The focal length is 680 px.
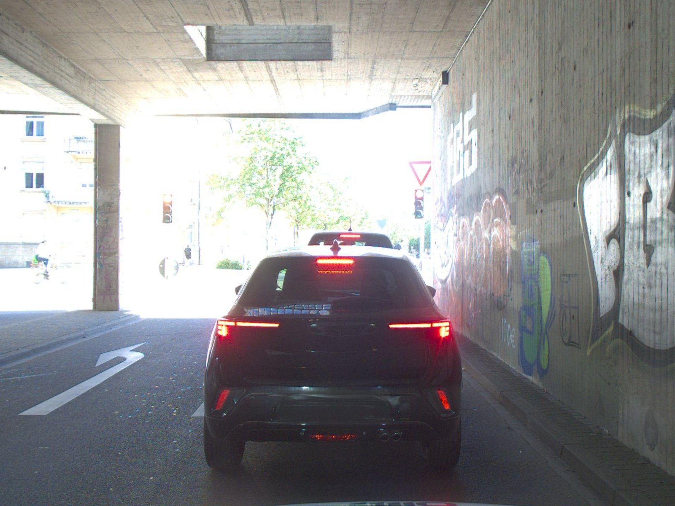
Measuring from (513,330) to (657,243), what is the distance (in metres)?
4.05

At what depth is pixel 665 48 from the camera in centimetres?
457

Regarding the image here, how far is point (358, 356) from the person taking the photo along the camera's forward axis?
4.29 meters

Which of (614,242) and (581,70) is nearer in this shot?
(614,242)

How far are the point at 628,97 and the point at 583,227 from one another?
129cm

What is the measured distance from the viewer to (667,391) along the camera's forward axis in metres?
4.53

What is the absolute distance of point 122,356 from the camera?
9691 millimetres

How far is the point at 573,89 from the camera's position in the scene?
6.38 m

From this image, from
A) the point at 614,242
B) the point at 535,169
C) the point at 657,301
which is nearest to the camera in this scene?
the point at 657,301

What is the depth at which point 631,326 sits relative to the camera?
5073 mm

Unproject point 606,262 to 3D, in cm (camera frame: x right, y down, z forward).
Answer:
(223, 8, 557)

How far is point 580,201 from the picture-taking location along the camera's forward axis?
620 centimetres

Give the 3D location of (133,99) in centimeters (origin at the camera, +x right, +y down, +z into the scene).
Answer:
(-459, -330, 1558)

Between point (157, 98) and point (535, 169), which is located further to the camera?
point (157, 98)

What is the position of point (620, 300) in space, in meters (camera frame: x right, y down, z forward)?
(2.25, 0.36, 5.32)

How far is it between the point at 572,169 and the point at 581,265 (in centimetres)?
92

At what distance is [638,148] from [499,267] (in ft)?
14.4

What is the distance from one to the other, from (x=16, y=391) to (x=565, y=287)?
19.0ft

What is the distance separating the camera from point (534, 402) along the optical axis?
261 inches

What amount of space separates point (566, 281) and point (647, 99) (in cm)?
214

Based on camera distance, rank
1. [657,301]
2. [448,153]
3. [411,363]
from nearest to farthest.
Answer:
1. [411,363]
2. [657,301]
3. [448,153]

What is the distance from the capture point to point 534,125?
756 cm
